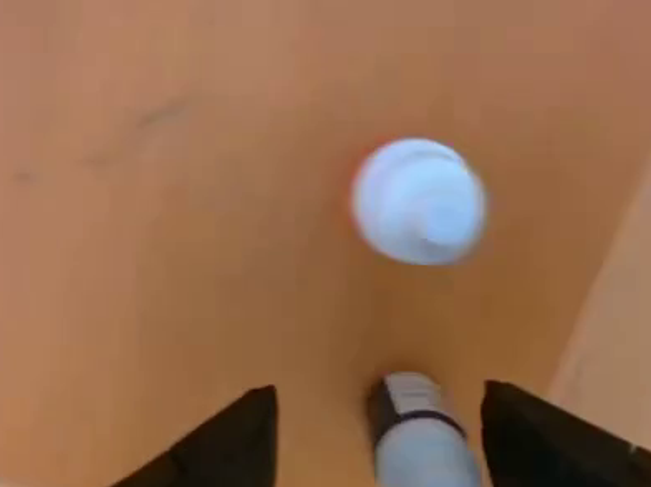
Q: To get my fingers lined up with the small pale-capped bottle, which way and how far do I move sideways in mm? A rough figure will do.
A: right: 5
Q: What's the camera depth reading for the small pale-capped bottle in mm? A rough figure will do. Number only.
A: 81
